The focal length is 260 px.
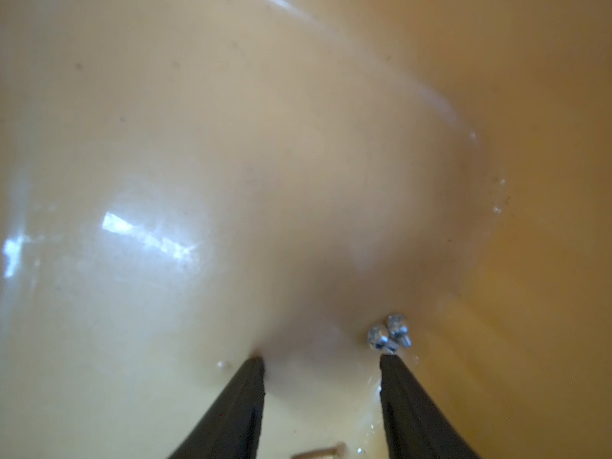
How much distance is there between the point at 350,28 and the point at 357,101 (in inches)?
0.68

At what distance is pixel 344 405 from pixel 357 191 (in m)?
0.088

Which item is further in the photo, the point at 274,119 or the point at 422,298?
the point at 422,298

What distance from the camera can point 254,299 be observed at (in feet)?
0.303

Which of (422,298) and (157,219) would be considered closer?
(157,219)

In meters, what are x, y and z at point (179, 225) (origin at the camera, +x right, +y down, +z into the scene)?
(-0.039, -0.001, 0.081)

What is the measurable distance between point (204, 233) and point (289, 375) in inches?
2.47

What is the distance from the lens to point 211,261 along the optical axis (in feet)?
0.283

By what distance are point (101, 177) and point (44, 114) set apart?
0.018 metres

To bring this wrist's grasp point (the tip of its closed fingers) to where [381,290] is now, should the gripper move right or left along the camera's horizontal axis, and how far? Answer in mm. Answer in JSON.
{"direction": "right", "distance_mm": 24}

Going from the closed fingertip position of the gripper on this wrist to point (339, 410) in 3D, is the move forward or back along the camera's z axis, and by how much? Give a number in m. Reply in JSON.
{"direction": "forward", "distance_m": 0.018}

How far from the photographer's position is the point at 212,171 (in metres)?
0.078

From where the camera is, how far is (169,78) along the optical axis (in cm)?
6.9

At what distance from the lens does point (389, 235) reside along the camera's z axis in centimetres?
9.2

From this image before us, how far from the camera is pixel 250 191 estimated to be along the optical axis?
8.1 cm

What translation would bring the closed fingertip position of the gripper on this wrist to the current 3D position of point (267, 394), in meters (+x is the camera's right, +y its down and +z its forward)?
(-0.021, 0.012, 0.009)

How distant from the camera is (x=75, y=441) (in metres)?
0.100

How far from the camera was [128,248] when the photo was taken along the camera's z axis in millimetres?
82

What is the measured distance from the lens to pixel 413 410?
0.066 meters

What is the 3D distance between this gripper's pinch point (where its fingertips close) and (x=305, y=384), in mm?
16

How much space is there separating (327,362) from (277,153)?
7.8 centimetres

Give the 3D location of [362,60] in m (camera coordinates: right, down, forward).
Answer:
(0.016, -0.045, 0.073)

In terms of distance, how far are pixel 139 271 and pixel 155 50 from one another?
0.059m

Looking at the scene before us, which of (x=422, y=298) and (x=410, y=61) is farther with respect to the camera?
(x=422, y=298)

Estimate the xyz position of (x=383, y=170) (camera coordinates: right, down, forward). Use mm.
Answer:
(26, -18, 84)
